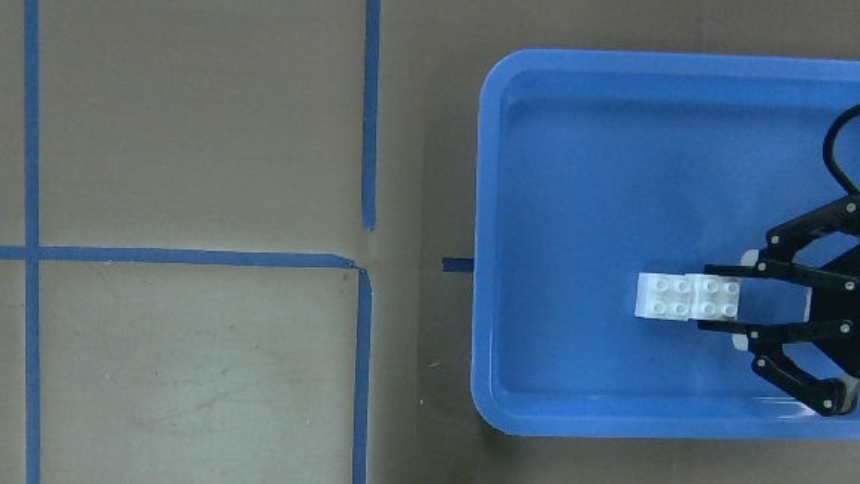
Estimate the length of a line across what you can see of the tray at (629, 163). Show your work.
True size ≈ 26.3 cm
Opposite edges: (665, 435), (669, 54)
Size in the image = sqrt((669 - 665)^2 + (435 - 54)^2) = 381 px
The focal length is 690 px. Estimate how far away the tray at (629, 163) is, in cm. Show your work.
Depth = focal length * true size / size in the image = 690 * 26.3 / 381 = 47.6 cm
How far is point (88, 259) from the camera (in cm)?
50.2
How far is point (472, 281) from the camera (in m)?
0.51
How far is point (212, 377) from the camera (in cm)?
51.1
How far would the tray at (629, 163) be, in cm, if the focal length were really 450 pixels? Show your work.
Depth = focal length * true size / size in the image = 450 * 26.3 / 381 = 31.1 cm
